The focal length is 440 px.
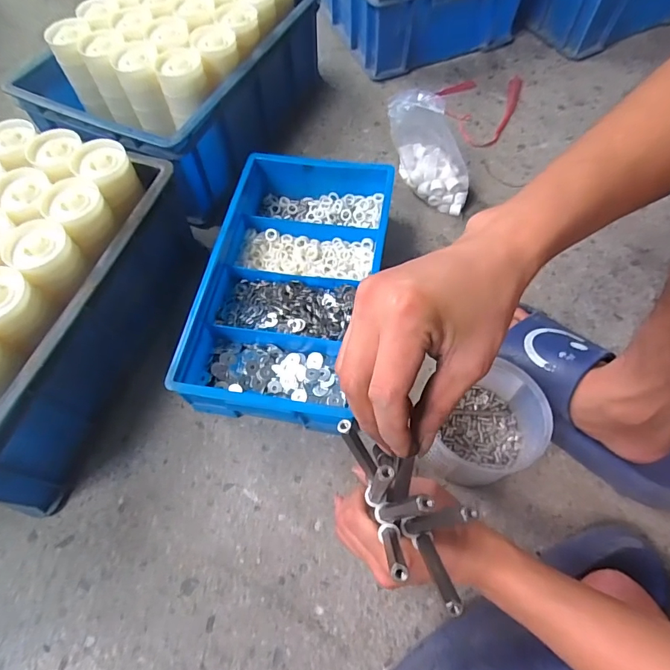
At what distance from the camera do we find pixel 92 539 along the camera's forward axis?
451 mm

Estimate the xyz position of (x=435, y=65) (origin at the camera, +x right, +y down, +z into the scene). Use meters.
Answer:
(0.183, -0.495, 0.820)

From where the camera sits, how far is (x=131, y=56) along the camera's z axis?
0.56 metres

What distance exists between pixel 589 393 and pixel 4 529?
61.4 cm

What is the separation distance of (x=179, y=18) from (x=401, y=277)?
597mm

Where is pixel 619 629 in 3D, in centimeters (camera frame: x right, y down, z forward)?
(17.8, 18.6, 27.8)

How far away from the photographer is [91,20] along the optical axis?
1.985 feet

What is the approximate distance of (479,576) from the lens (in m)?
0.33

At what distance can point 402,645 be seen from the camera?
399mm

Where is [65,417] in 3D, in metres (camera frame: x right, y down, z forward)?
(-0.282, 0.086, 0.446)

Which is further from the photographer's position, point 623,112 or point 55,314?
point 55,314

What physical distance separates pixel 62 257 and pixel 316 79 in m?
0.55

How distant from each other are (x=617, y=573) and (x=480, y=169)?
0.56 m

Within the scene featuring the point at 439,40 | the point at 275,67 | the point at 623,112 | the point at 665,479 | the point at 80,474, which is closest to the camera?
the point at 623,112

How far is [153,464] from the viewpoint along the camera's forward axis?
1.599 ft

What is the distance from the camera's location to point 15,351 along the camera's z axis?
1.341 ft

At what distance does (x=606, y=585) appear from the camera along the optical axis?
1.198 ft

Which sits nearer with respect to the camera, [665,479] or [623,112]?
[623,112]

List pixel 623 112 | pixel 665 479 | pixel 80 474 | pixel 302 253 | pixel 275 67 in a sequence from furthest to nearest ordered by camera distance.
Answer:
pixel 275 67 > pixel 302 253 > pixel 80 474 > pixel 665 479 > pixel 623 112

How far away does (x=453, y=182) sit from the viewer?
60.5cm

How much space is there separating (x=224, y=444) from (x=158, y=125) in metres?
0.46

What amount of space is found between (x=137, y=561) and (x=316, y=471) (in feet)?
0.67

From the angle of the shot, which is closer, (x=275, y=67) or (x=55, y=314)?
(x=55, y=314)
